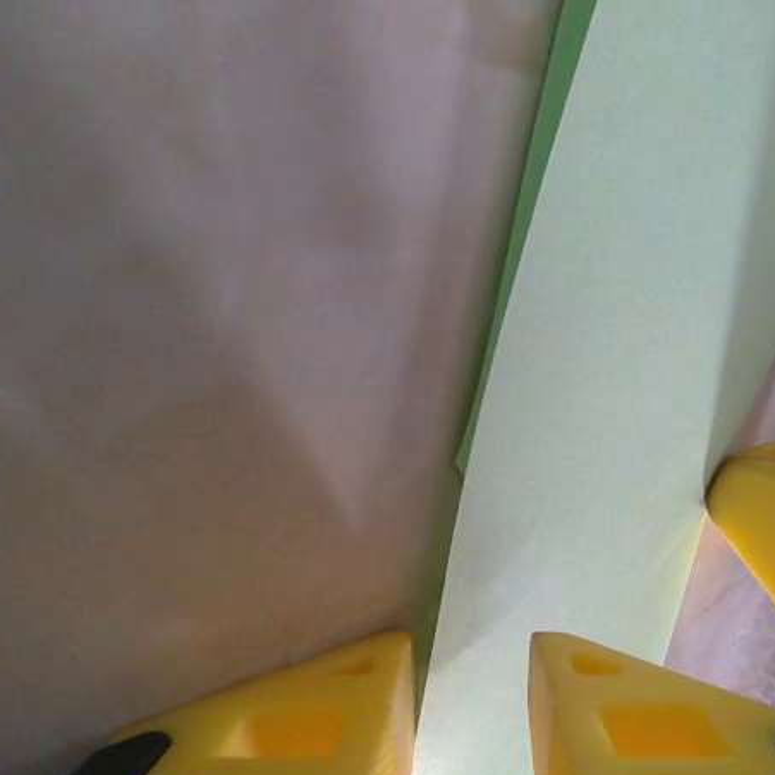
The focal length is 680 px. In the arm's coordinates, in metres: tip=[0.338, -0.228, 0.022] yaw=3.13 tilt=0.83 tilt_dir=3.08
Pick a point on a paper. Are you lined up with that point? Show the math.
Paper: pixel (717, 124)
Spot straight below the gripper: (439, 639)
Gap right in the image ≈ 0.056 m
Gap up in the image ≈ 0.066 m
Image right, in the arm's axes = (cos(yaw), sin(yaw)) = (cos(3.13), sin(3.13)) = (-1.000, 0.012)
Image up, in the arm's axes = (-sin(yaw), cos(yaw)) = (-0.012, -1.000)
Move = gap right × image right + gap up × image up = 0.056 × (-1.000, 0.012) + 0.066 × (-0.012, -1.000) = (-0.057, -0.065) m
Goal = tip + move = (0.338, -0.228) + (-0.057, -0.065) = (0.281, -0.293) m
Length of the move = √((-0.057)² + (-0.065)²) = 0.086 m
Lined up (within 0.02 m)? 0.086 ≥ 0.02, so no
